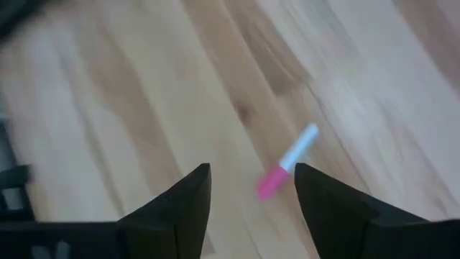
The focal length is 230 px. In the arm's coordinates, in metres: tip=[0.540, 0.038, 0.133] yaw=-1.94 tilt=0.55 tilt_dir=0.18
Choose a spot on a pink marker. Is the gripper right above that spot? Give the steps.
Pink marker: at (277, 177)
Spot straight below the gripper: (281, 162)
Error right in the picture ~ -0.005 m
Error up in the picture ~ -0.015 m
Picture right, in the arm's axes = (cos(yaw), sin(yaw)) = (cos(-1.94), sin(-1.94)) = (-0.361, -0.933)
Picture up, in the arm's axes = (-sin(yaw), cos(yaw)) = (0.933, -0.361)
Move = error right * picture right + error up * picture up = -0.005 * (-0.361, -0.933) + (-0.015) * (0.933, -0.361) = (-0.012, 0.010) m
Goal = tip + move = (0.540, 0.038) + (-0.012, 0.010) = (0.528, 0.048) m
Length of the move = sqrt((-0.012)**2 + 0.010**2) = 0.016 m
Lined up (within 0.02 m)? 0.016 < 0.02, so yes
